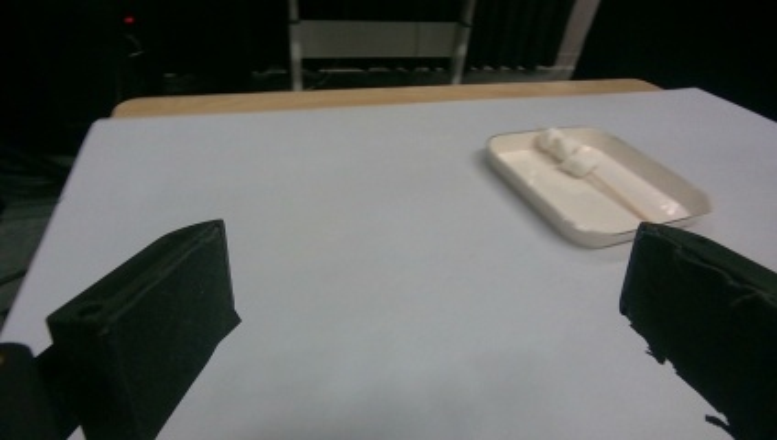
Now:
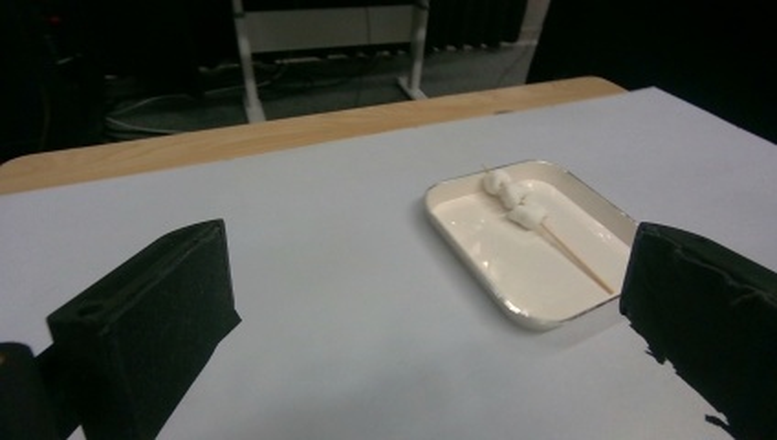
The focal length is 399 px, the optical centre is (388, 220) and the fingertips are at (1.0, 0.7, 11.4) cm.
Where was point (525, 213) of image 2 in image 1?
[576, 162]
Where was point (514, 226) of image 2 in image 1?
[565, 175]
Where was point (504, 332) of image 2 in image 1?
[562, 248]
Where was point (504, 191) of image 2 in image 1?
[558, 145]
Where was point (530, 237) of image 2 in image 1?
[580, 184]
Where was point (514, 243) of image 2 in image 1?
[565, 188]
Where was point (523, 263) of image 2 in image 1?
[575, 200]
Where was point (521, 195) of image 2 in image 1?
[574, 147]
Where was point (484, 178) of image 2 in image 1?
[539, 136]
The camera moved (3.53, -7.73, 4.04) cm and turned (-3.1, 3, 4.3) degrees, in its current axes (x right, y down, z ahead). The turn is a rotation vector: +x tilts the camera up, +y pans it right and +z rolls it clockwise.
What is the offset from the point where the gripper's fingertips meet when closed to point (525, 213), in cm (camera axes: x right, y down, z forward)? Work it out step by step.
Match in image 1: (576, 162)
Lens distortion: small
Without the rotation = (576, 162) rotated by (3.1, -3, -4.3) degrees = (547, 128)
Shift in y = 128 − 213 = -85 px
Pixels from centre = 128 − 220 = -92 px
Depth = (focal length × move down − pixels from centre × move ahead) / shift = (399 × (-7.73) − (-92) × 4.04) / (-85) = (-3084.27 − (-371.68)) / (-85) = -2712.59 / (-85) = 31.9 cm
Right of the camera = (x − centre x) × depth / focal length = (525 − 388) × 31.9 / 399 = 11.0 cm
Down from the camera = (y − centre y) × depth / focal length = (213 − 220) × 31.9 / 399 = -0.6 cm
Offset = (right, down, depth) − fingertips = (11.0, -0.6, 31.9) − (1.0, 0.7, 11.4) = (10.0, -1.3, 20.5) cm
Between the fingers? no
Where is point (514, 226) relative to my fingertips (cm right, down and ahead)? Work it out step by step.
Match in image 1: (565, 175)
Lens distortion: small
Without the rotation = (565, 175) rotated by (3.1, -3, -4.3) degrees = (537, 142)
Shift in y = 142 − 226 = -84 px
Pixels from centre = 142 − 220 = -78 px
Depth = (focal length × move down − pixels from centre × move ahead) / shift = (399 × (-7.73) − (-78) × 4.04) / (-84) = (-3084.27 − (-315.12)) / (-84) = -2769.15 / (-84) = 33.0 cm
Right of the camera = (x − centre x) × depth / focal length = (514 − 388) × 33.0 / 399 = 10.4 cm
Down from the camera = (y − centre y) × depth / focal length = (226 − 220) × 33.0 / 399 = 0.5 cm
Offset = (right, down, depth) − fingertips = (10.4, 0.5, 33.0) − (1.0, 0.7, 11.4) = (9.4, -0.2, 21.6) cm
Between the fingers? no
